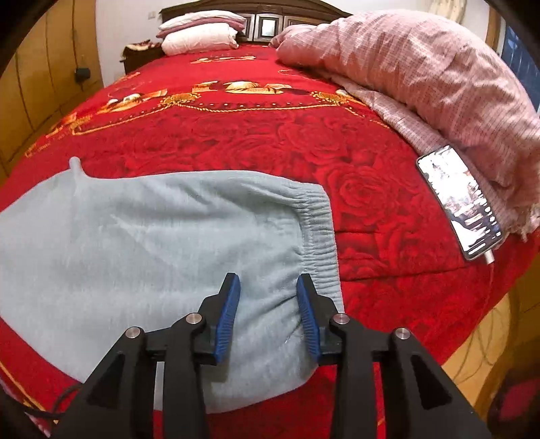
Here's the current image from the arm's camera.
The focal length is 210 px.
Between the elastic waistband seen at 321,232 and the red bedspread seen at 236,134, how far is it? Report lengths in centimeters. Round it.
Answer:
16 centimeters.
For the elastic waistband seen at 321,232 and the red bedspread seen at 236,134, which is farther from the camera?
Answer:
The red bedspread.
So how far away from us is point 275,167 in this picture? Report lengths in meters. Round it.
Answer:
0.19 meters.
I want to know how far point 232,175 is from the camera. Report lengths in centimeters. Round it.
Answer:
15 centimeters.
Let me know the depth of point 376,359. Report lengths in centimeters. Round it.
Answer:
6 centimeters.
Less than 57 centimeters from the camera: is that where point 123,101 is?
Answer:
Yes.
